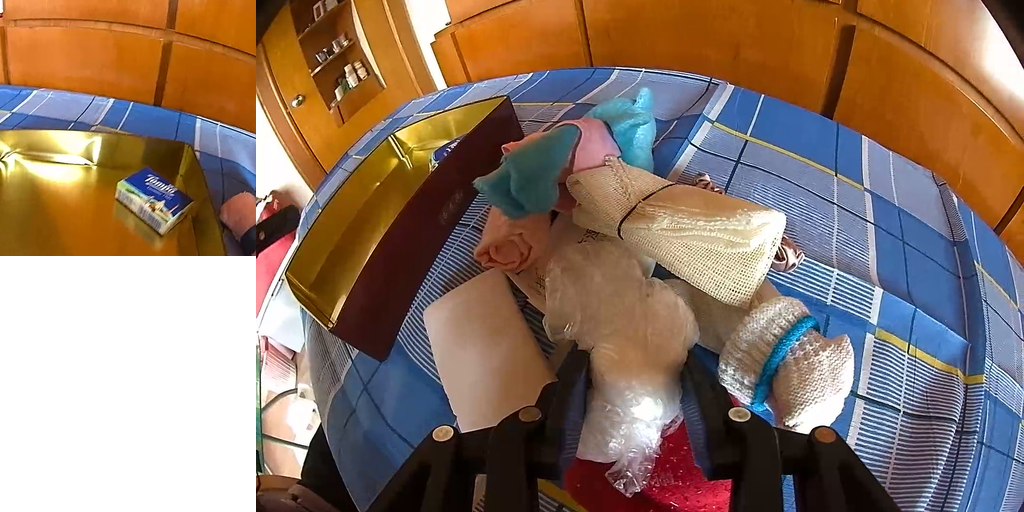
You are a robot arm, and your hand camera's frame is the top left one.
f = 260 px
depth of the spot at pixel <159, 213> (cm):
24.6
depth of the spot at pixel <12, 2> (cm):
52.1
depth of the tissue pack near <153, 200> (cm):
25.8
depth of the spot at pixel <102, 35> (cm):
52.1
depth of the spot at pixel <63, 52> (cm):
55.8
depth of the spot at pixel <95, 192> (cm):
30.0
